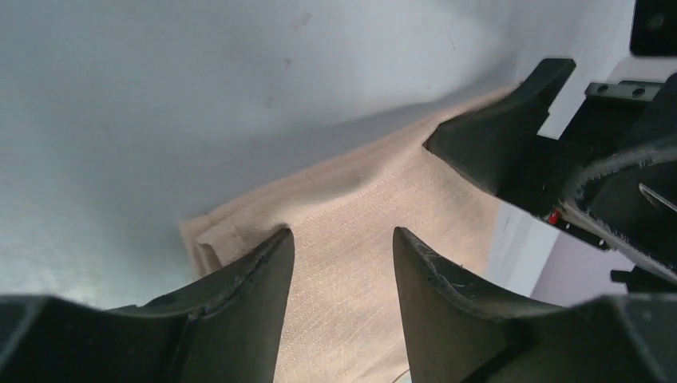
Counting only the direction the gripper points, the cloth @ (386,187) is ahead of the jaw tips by 0.04 metres.
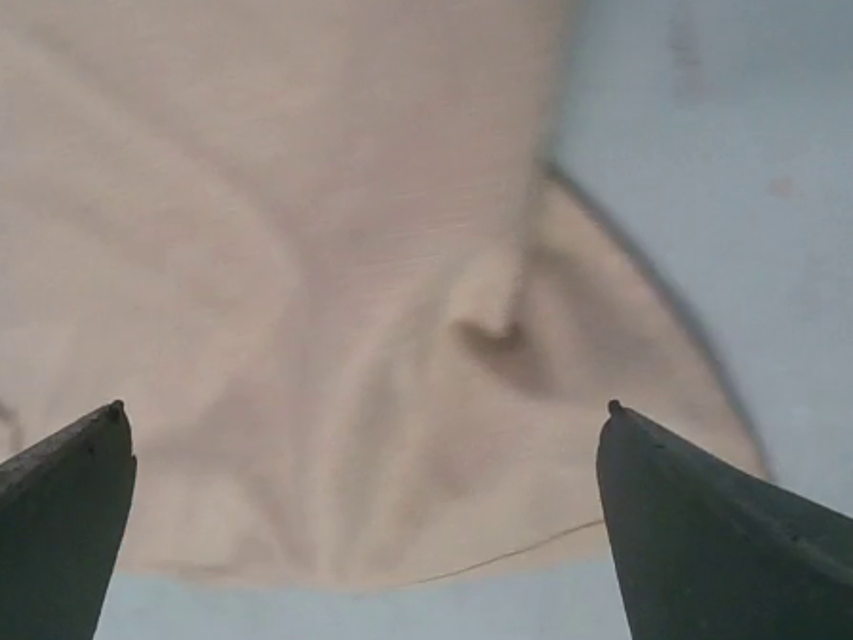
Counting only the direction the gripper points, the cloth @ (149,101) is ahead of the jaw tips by 0.16 metres.
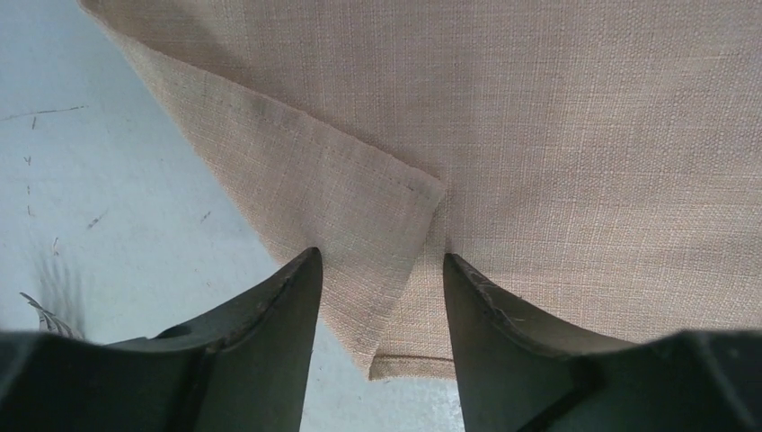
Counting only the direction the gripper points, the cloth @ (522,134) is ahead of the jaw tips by 0.02 metres.
